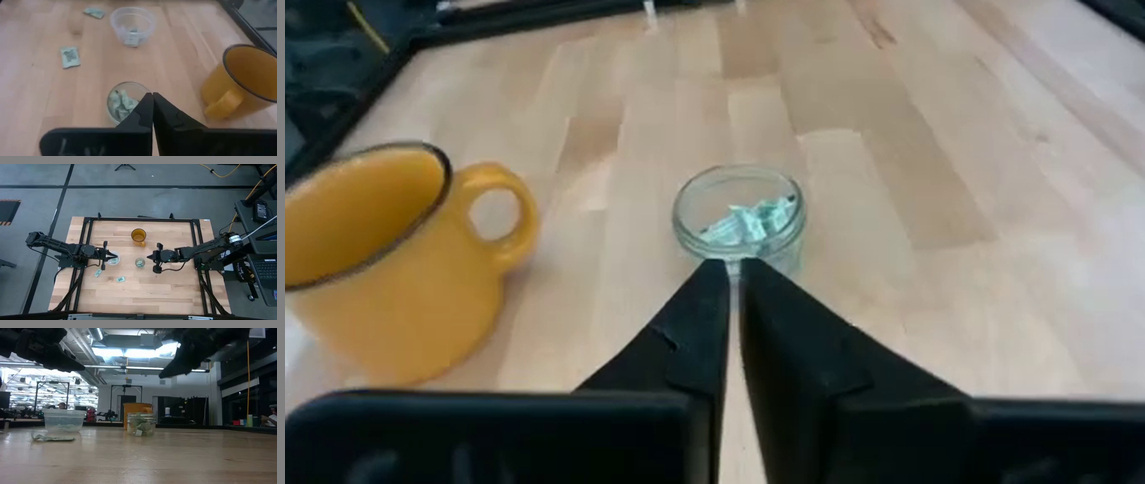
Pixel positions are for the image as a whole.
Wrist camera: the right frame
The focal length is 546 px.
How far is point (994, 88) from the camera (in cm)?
42.6
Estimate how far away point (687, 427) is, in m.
0.035
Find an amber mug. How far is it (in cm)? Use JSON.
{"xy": [381, 260], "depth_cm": 25.0}
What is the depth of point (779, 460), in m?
0.078
